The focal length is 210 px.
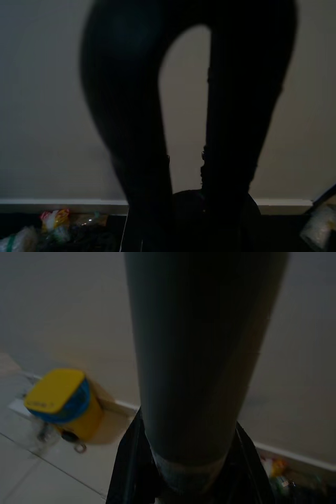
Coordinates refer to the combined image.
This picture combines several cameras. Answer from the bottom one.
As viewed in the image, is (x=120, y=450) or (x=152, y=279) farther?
(x=120, y=450)

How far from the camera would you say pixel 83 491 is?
789 millimetres

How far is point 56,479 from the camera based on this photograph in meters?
0.839

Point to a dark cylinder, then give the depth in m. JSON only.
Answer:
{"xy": [200, 357], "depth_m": 0.049}

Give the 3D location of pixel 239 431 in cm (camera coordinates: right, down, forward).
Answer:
(2.7, 2.0, 7.8)

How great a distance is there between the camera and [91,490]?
0.787m

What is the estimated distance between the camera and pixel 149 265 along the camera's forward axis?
0.137ft

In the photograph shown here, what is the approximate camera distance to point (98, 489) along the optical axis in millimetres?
785

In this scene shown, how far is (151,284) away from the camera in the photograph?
0.044m

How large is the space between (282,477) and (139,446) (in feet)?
2.480

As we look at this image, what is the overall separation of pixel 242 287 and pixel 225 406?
0.029m

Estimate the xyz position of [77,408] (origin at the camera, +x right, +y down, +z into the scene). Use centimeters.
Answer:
(-35.4, 11.9, 82.9)

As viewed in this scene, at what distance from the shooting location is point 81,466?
2.813 ft

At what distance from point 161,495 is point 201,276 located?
6.7cm

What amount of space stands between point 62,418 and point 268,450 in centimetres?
75.5

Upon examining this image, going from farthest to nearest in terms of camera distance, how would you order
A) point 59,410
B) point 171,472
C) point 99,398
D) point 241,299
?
point 99,398
point 59,410
point 171,472
point 241,299

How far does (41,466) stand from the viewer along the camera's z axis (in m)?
0.892

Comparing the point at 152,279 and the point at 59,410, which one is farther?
the point at 59,410
